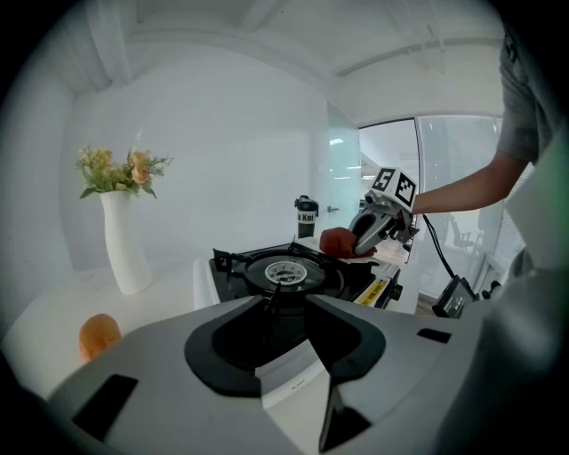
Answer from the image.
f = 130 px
Can you tell how far the surface at (x=279, y=112) is from the camera? Reply in plain English.
Answer: It's roughly 0.988 m from the lens.
Is the surface at (x=205, y=138) nearer than 1.5 m to the camera or not? (Y/N)
Answer: Y
Looking at this photo, would you say the surface at (x=368, y=133) is nearer to the camera than the surface at (x=281, y=200)? (Y/N)
Answer: N
How far is it from the surface at (x=196, y=136) over to the surface at (x=316, y=125)? Reply in plain English.
Answer: About 1.215 m, straight-line.
between the surface at (x=235, y=241) and the surface at (x=316, y=125) which is further from camera
Reply in plain English.
Answer: The surface at (x=316, y=125) lies farther out.
